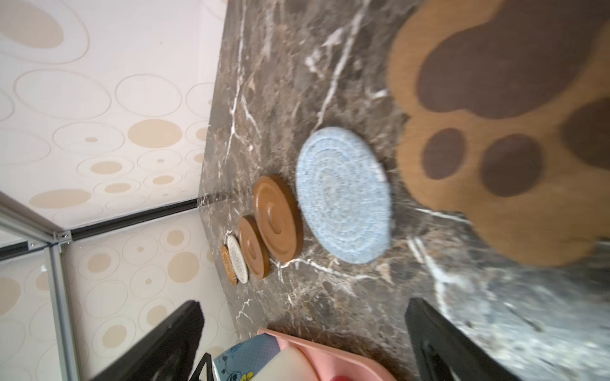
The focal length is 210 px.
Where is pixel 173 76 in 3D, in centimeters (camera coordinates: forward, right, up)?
(39.0, -23.9, 19.2)

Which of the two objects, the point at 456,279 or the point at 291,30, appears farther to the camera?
the point at 291,30

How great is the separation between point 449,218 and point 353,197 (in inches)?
2.45

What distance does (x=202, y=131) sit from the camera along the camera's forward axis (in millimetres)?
546

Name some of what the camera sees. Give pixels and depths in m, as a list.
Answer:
- paw coaster (495,132): 0.091 m

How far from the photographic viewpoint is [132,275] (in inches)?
28.99

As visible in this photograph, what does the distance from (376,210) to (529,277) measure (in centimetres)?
7.7

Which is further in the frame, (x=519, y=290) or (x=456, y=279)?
(x=456, y=279)

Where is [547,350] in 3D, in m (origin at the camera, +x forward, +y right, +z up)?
(0.097, 0.110, -0.069)

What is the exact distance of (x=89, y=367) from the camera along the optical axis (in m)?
0.617

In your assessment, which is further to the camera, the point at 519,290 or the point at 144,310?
the point at 144,310

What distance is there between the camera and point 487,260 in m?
0.108

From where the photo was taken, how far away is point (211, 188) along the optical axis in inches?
22.64

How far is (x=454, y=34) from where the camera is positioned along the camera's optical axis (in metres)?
0.095

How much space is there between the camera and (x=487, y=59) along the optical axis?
0.288 feet

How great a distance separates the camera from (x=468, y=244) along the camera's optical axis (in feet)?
0.373

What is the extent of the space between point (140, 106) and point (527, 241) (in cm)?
55.7

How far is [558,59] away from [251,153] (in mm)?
293
